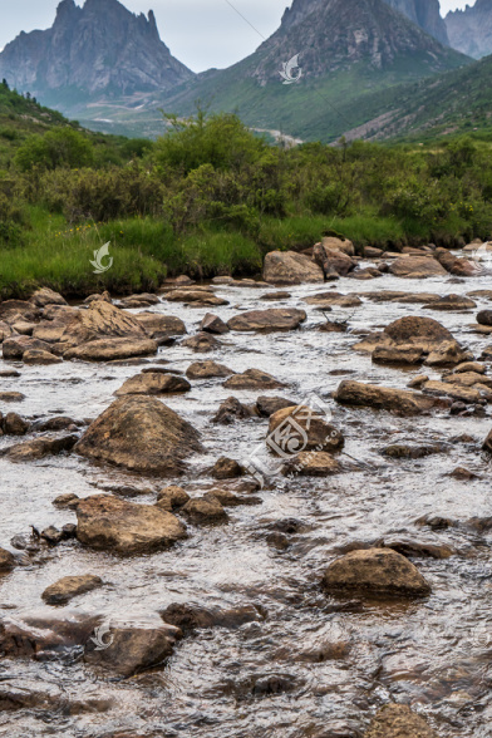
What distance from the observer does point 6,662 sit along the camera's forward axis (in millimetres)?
4881

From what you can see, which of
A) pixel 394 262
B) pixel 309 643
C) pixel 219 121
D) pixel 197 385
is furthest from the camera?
pixel 219 121

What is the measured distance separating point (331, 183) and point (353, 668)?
26405mm

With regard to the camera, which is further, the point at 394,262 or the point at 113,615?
the point at 394,262

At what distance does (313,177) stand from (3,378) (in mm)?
20426

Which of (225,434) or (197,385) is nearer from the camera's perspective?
(225,434)

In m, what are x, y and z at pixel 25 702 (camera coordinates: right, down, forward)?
(-1.23, 1.86, 4.46)

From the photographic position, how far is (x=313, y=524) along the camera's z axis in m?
7.10

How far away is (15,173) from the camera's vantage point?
29826 millimetres

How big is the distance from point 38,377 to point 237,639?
8.22m

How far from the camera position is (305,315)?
1760cm

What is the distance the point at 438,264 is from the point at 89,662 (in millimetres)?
21393

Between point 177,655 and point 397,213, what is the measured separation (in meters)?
26.5

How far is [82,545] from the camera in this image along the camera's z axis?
262 inches

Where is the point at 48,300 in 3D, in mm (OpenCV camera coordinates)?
(-4132, -1409, 17564)

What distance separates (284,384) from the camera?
1205 cm

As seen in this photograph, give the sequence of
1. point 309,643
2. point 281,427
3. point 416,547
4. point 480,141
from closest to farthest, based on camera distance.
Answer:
point 309,643
point 416,547
point 281,427
point 480,141

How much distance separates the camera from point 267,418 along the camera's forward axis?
10.5 m

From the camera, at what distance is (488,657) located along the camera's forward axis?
15.9 feet

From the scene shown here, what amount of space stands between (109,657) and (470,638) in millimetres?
2297

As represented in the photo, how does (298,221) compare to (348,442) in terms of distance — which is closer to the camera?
(348,442)

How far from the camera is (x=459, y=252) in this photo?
28679mm

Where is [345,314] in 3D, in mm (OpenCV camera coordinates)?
(2182, -1181, 17840)
